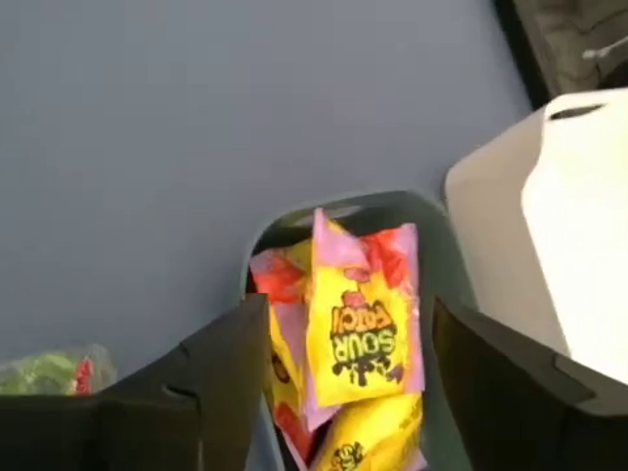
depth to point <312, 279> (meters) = 0.164
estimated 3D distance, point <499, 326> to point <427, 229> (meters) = 0.113
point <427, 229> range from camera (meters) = 0.196
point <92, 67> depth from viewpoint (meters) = 0.194
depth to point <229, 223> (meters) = 0.208
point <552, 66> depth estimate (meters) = 0.333
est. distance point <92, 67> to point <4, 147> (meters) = 0.052
